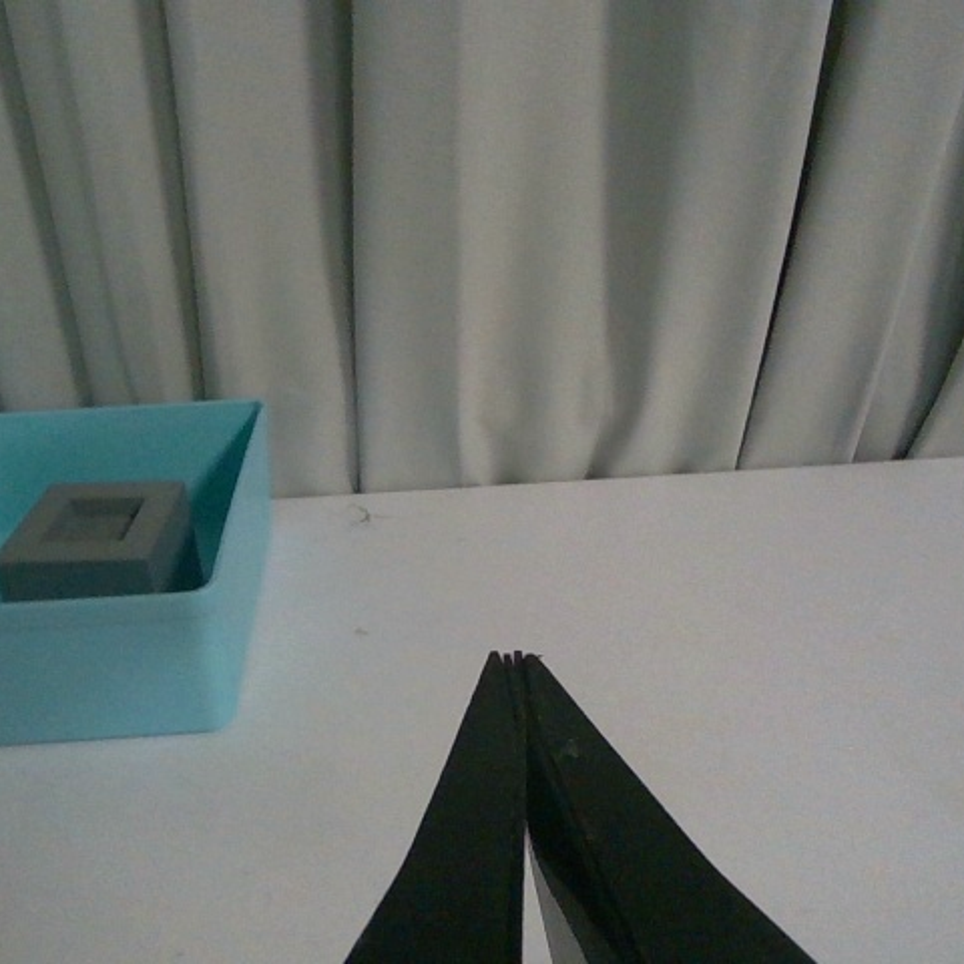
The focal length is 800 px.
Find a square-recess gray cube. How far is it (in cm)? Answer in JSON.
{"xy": [91, 537], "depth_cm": 48.0}
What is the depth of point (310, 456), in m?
0.658
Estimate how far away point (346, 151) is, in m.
0.545
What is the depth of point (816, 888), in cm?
36.3
